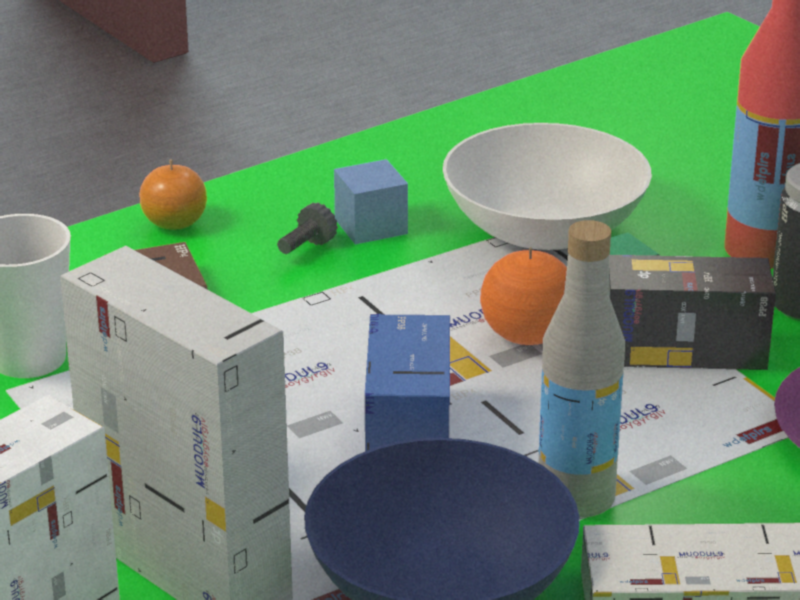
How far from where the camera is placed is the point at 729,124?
2.16 metres

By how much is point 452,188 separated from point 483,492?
1.389ft

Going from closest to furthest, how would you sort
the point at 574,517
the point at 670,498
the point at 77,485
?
the point at 77,485, the point at 574,517, the point at 670,498

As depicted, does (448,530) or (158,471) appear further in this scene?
(448,530)

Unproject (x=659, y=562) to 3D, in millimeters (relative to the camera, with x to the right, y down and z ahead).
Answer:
(182, 184, 1472)

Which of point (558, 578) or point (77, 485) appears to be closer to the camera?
point (77, 485)

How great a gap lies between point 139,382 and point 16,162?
2.22 meters

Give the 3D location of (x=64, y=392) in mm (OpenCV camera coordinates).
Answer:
(-276, 76, 1732)

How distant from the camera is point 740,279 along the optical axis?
173.8cm

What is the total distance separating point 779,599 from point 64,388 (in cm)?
62.5

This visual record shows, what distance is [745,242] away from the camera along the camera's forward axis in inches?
74.88

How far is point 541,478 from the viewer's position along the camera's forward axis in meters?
1.53

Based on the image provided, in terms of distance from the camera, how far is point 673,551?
58.38 inches

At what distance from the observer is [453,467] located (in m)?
1.57

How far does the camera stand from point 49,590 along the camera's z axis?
4.629ft

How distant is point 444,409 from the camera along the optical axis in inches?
63.02

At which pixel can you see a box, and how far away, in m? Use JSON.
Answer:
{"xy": [407, 378], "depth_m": 1.615}

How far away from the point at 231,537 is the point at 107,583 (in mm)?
99

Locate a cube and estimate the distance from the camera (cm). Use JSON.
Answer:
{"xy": [371, 201], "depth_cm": 192.8}
